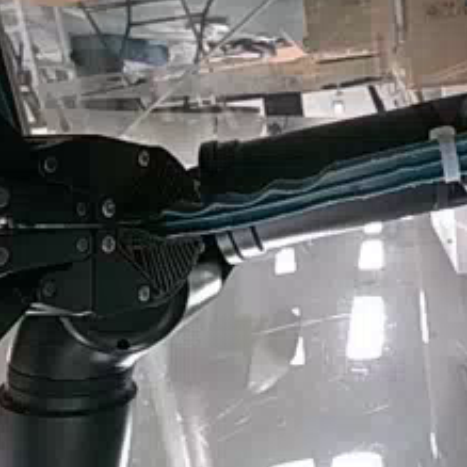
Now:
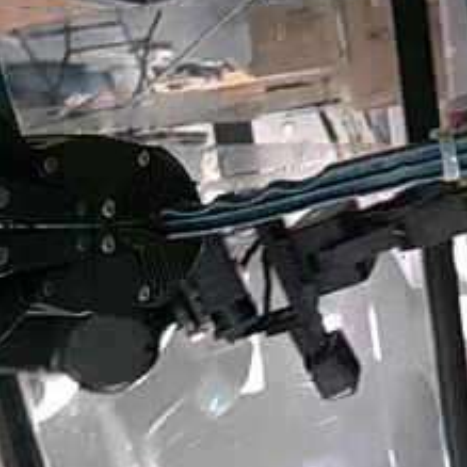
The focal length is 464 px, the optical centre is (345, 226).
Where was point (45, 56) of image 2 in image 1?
[109, 28]
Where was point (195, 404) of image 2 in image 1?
[243, 381]
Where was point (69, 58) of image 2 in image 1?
[130, 32]
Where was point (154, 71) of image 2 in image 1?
[209, 45]
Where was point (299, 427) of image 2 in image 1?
[348, 413]
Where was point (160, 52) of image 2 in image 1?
[217, 26]
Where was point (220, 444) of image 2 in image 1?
[269, 424]
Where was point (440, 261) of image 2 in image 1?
out of view
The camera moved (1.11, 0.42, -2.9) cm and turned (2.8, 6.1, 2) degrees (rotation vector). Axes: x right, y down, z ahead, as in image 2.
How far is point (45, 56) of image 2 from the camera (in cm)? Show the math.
In image 1: (109, 28)
Lens distortion: small
Without the rotation = (109, 28) rotated by (-2.8, -6.1, -2) degrees = (42, 52)
Parallax in y = 52 − 56 = -4 px, too small to triangulate
Depth by eye ≈ 51.7 cm
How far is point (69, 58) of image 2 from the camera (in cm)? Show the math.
In image 1: (130, 32)
Lens distortion: small
Without the rotation = (130, 32) rotated by (-2.8, -6.1, -2) degrees = (65, 57)
Parallax in x = 65 − 69 = -4 px, too small to triangulate
Depth by eye ≈ 51.9 cm
